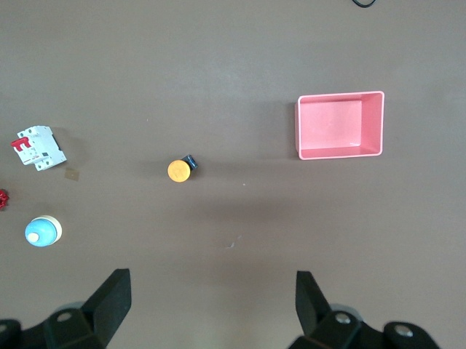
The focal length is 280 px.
Quick check: fingertips to the yellow button, along the approach axis, how far? 0.33m or so.
In order to align with the yellow button, should the arm translate left or right? I'm going with left.
